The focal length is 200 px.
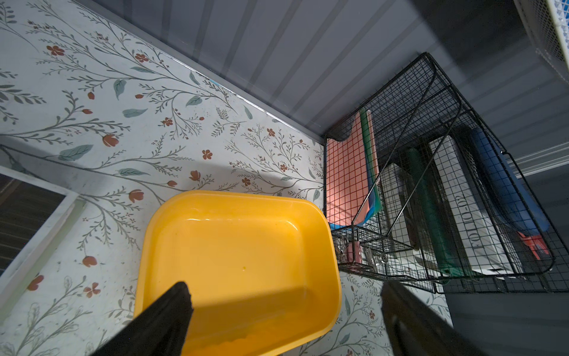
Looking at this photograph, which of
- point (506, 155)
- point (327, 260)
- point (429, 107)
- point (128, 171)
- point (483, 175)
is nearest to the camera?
point (128, 171)

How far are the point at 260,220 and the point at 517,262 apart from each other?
396 mm

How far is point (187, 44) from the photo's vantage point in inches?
14.78

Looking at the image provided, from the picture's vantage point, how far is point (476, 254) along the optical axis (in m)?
0.357

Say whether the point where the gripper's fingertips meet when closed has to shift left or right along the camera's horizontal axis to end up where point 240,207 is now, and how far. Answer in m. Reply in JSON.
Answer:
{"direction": "left", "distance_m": 0.061}

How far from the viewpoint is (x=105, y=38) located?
0.965 ft

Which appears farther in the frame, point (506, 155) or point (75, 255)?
point (506, 155)

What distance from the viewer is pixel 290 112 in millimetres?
485

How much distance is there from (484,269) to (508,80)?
1.085ft

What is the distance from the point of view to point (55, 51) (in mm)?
253

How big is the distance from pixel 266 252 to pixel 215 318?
0.332 feet

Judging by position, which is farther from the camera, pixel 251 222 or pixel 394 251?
pixel 394 251

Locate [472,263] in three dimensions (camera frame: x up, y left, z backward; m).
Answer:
(-0.144, -0.338, -0.357)

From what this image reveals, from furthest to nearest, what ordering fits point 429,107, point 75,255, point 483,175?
1. point 429,107
2. point 483,175
3. point 75,255

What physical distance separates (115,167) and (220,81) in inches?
9.24

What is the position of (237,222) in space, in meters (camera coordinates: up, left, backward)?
(-0.061, 0.069, -0.296)

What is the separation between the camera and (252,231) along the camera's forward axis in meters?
0.304

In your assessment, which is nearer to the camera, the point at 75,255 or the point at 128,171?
the point at 75,255

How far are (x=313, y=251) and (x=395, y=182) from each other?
0.356 metres

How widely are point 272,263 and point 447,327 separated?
261 millimetres

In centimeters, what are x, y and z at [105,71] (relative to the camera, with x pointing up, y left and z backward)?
(13.9, 24.9, -27.7)

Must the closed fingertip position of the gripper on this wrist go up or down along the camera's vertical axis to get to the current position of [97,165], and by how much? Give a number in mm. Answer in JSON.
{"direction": "up", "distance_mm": 64}

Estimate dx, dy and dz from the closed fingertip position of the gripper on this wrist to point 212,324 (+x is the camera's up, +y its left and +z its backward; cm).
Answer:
(-11.1, 8.3, -13.9)

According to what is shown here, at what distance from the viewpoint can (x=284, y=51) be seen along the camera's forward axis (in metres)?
0.369

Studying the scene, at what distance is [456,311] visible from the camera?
0.570m

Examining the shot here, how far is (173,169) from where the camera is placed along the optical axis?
0.918 ft

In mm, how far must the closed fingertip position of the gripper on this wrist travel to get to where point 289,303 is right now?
233
